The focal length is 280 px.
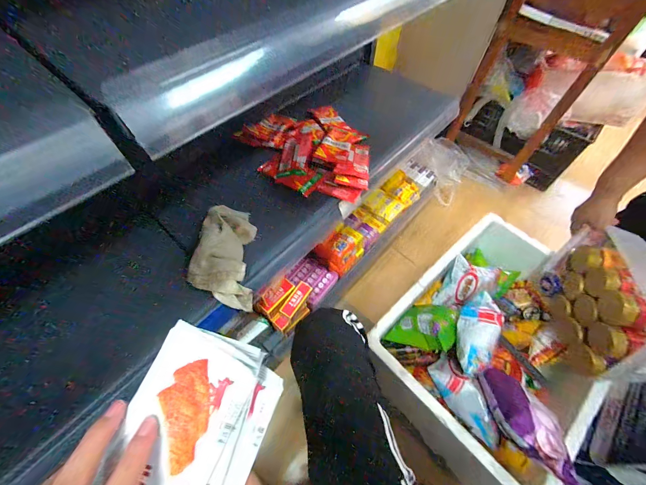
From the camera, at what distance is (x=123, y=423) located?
18.5 centimetres

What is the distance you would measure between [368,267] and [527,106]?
93.1 centimetres

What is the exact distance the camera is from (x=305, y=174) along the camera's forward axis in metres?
0.636

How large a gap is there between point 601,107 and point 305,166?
4.326 feet

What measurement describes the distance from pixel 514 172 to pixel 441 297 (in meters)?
0.935

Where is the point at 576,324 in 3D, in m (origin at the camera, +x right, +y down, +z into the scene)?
(0.564, 0.182, 0.613)

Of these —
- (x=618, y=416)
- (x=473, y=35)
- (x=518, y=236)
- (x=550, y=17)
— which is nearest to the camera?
(x=618, y=416)

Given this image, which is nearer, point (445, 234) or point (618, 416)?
point (618, 416)

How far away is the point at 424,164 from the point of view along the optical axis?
45.28 inches

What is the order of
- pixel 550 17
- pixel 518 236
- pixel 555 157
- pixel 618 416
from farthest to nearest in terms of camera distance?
pixel 555 157 → pixel 550 17 → pixel 518 236 → pixel 618 416

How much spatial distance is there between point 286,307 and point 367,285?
648 mm

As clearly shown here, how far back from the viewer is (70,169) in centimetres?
20.0

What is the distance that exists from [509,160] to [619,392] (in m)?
1.027

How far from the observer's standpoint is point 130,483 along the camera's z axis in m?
0.161

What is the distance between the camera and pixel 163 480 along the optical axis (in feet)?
0.581

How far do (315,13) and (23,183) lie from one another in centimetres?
34.0

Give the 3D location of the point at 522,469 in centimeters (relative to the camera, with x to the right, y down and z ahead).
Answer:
(40.3, 45.6, 55.4)

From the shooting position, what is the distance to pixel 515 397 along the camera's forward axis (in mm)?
556

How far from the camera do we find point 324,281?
2.639 ft

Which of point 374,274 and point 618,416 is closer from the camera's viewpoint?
point 618,416

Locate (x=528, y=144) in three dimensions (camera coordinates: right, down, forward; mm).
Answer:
(905, -431, 1212)

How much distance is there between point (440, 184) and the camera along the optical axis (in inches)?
47.99

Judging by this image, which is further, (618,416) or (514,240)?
(514,240)
